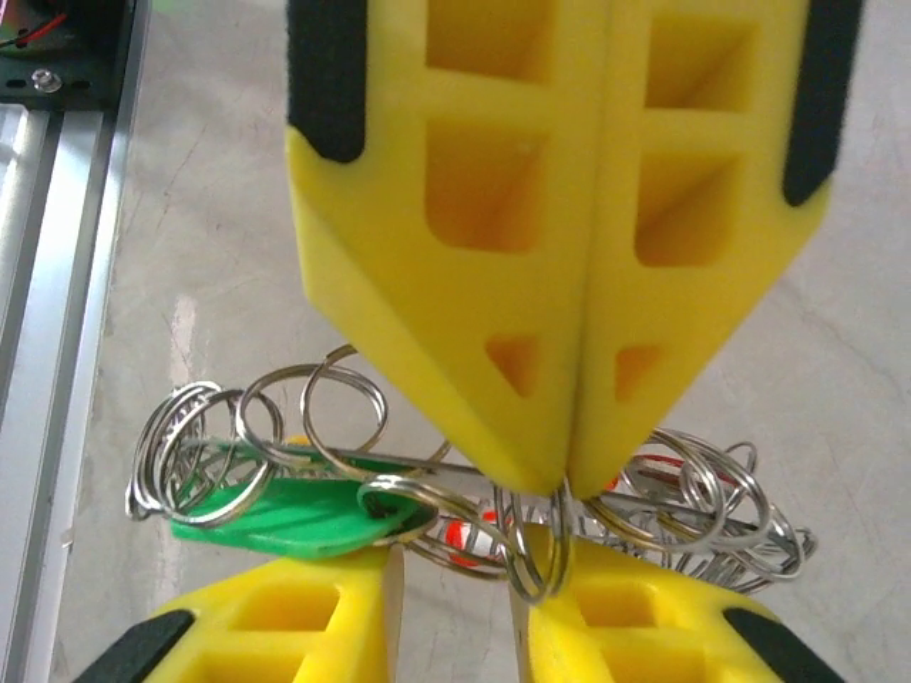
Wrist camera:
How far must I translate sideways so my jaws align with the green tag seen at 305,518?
left 2.2 centimetres
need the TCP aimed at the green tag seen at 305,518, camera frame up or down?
up
